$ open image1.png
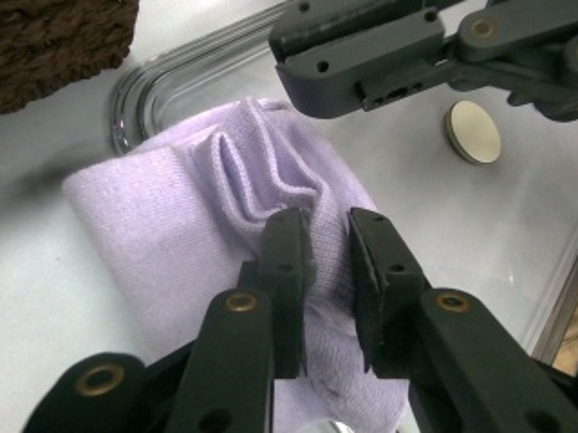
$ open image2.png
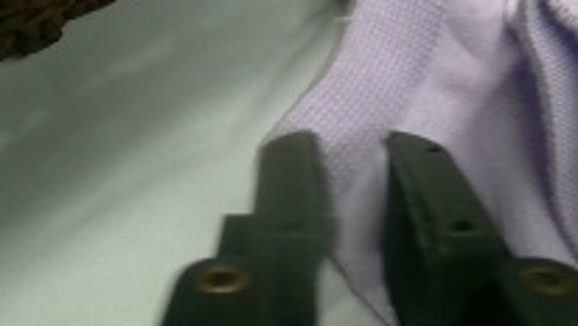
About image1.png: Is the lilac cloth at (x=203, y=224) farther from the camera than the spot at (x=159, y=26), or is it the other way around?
The spot at (x=159, y=26)
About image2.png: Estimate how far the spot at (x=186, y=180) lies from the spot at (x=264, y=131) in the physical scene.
About 18mm
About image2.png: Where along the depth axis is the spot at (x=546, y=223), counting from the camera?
About 94mm
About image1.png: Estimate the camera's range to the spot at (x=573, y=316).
About 208mm
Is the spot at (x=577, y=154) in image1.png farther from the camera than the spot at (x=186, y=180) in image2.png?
Yep
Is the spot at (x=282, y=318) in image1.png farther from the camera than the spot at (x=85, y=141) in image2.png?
Nope
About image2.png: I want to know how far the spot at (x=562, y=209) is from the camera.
About 91mm
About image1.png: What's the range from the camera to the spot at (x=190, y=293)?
About 90mm
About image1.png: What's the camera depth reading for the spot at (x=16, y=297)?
About 104mm
